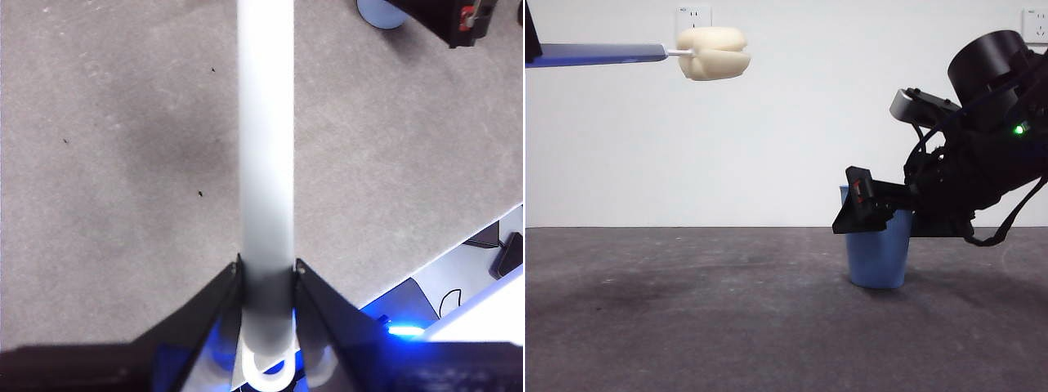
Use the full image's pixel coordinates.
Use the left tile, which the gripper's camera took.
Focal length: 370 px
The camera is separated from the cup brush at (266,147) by 11.5cm.
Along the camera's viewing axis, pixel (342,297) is 10.0cm out.
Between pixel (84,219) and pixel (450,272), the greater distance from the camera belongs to pixel (450,272).
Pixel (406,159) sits 35.3cm from the camera.
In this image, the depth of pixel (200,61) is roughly 35.3cm.
